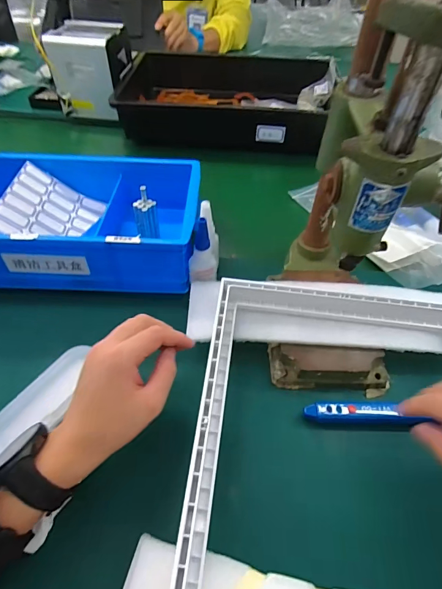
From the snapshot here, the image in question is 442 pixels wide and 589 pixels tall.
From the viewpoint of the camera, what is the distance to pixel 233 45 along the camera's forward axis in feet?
3.357

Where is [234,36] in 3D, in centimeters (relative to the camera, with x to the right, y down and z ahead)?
(3.7, -72.3, 100.9)

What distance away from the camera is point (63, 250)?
0.419m

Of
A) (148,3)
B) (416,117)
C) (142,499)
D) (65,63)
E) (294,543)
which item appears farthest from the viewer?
(148,3)

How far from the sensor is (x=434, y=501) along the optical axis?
0.317 meters

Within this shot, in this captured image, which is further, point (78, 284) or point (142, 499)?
point (78, 284)

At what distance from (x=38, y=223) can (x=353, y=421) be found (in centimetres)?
45.4

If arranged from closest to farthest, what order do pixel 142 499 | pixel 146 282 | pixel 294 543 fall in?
pixel 294 543
pixel 142 499
pixel 146 282

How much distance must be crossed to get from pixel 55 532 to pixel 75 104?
73.0cm

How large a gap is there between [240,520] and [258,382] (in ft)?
0.436

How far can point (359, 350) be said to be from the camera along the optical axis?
384 millimetres

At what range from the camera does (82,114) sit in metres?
0.737

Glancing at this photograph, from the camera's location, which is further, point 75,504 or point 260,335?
point 260,335

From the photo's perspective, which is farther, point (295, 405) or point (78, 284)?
point (78, 284)

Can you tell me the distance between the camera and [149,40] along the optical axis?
86.3 centimetres

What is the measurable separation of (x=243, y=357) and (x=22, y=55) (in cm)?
102.3

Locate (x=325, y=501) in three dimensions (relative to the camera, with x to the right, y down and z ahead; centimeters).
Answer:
(9.7, 19.2, 33.5)

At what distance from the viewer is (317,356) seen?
0.384 meters

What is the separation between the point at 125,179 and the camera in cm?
53.9

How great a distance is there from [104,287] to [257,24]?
1135mm

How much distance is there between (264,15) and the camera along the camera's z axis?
116.5cm

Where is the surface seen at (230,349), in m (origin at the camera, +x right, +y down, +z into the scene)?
(0.010, 0.057, 0.370)

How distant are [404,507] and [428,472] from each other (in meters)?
0.038
